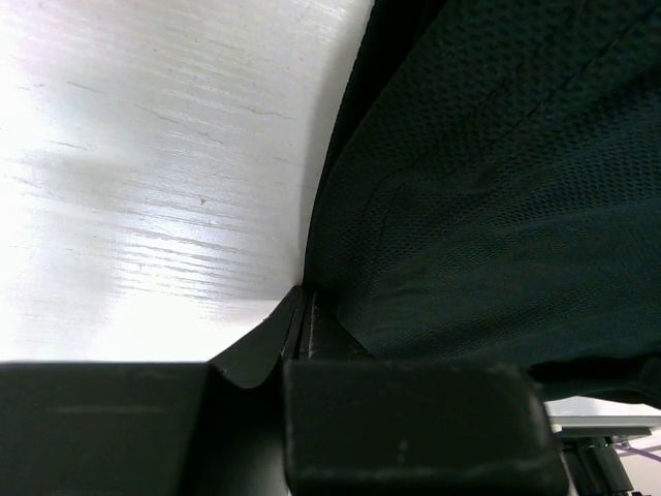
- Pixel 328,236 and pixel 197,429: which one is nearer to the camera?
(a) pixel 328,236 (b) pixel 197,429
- b
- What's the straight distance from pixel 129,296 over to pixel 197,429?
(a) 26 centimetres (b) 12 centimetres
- b
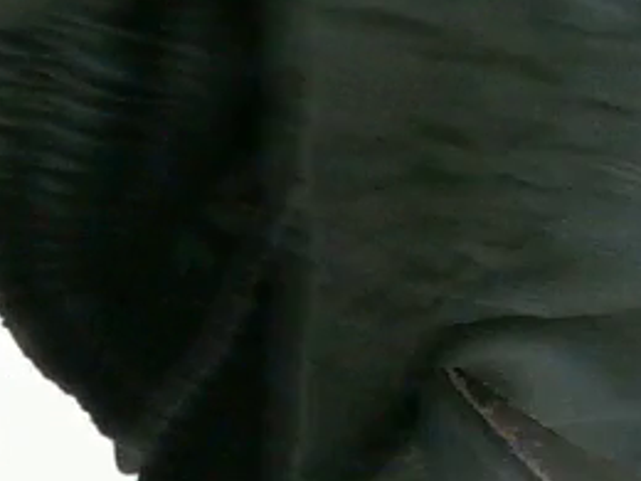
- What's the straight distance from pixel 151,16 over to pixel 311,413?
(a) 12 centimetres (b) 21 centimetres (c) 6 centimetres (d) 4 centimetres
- c
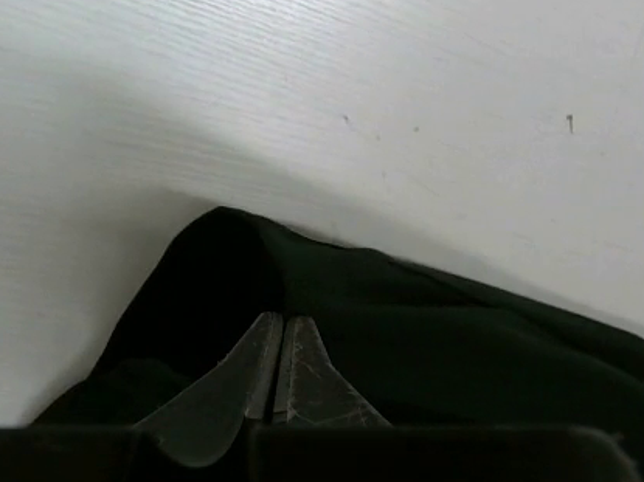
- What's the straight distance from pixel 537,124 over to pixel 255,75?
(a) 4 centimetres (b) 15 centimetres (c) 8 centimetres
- b
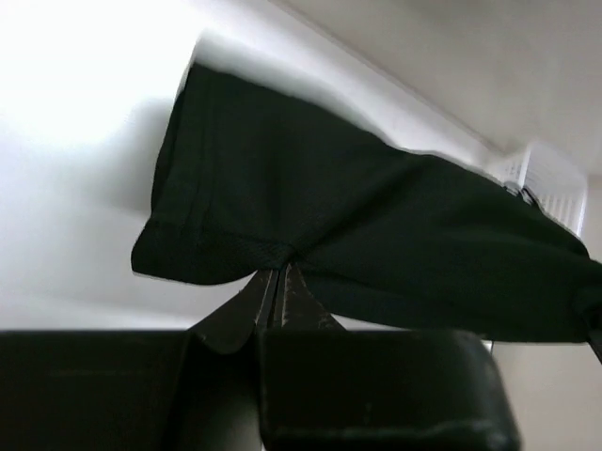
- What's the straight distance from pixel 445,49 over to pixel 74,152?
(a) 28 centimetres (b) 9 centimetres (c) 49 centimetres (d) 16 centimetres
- c
